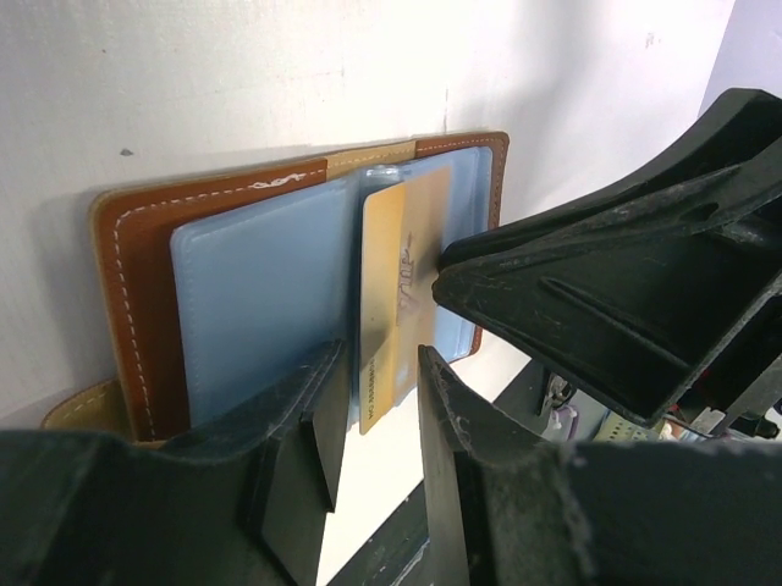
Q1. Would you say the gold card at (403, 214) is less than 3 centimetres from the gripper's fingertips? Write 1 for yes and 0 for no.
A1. 0

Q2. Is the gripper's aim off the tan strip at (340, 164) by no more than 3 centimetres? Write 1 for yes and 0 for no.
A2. 0

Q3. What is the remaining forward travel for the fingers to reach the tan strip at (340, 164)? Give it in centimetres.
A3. Approximately 2.7 centimetres.

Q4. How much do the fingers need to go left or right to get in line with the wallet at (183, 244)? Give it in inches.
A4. 1.4 inches to the left.

